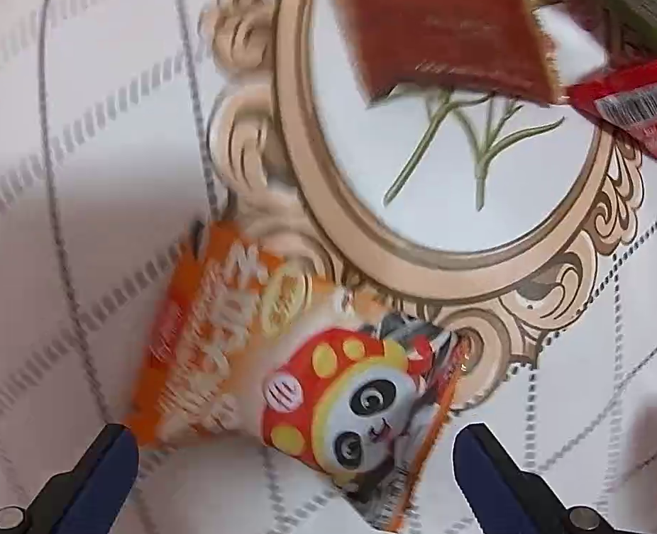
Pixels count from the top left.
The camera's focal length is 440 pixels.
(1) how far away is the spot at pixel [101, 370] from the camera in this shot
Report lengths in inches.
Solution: 6.4
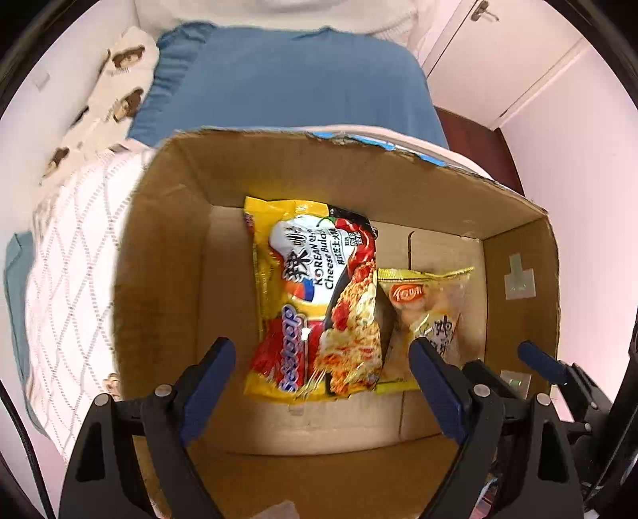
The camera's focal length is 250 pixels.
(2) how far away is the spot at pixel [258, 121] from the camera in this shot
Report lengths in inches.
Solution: 25.9
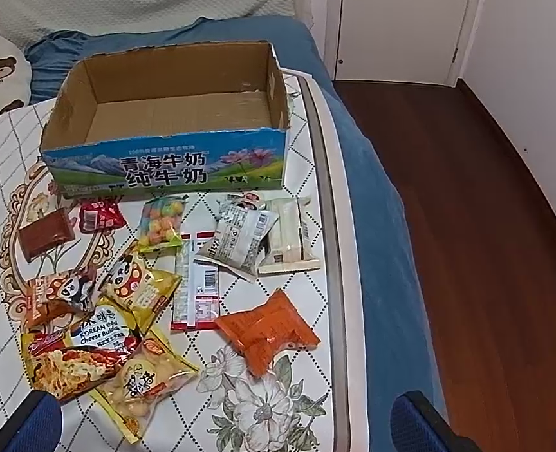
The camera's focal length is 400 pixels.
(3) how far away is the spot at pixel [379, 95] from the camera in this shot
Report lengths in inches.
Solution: 88.2
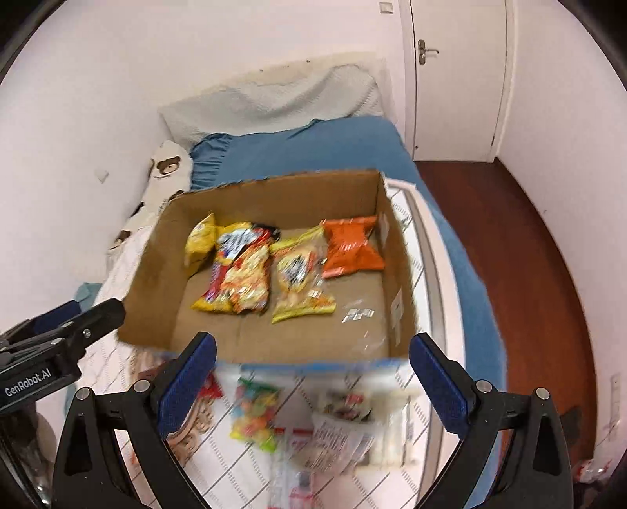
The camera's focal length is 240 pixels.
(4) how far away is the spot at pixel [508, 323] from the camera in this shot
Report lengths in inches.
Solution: 36.5
